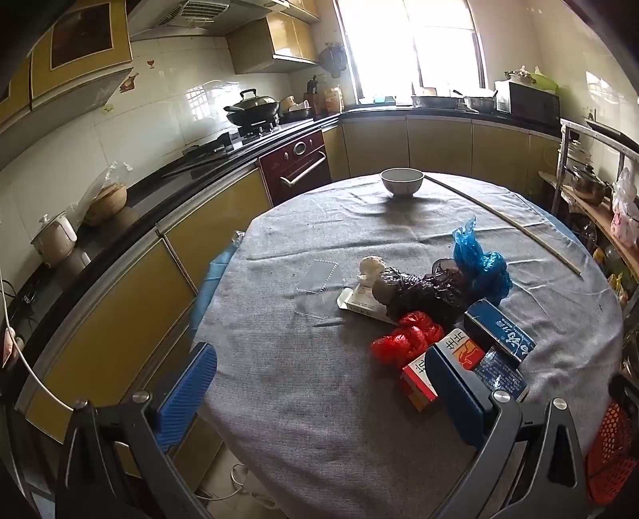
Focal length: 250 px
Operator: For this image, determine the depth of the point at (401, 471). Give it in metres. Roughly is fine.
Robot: approximately 0.17 metres
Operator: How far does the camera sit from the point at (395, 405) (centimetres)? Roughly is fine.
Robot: approximately 23 centimetres
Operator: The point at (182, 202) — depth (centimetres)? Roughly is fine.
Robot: approximately 51 centimetres
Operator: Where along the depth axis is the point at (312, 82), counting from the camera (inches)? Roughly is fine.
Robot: approximately 62 inches
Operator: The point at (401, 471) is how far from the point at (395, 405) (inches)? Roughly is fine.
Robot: approximately 3 inches
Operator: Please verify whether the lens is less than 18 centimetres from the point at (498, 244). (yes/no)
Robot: no
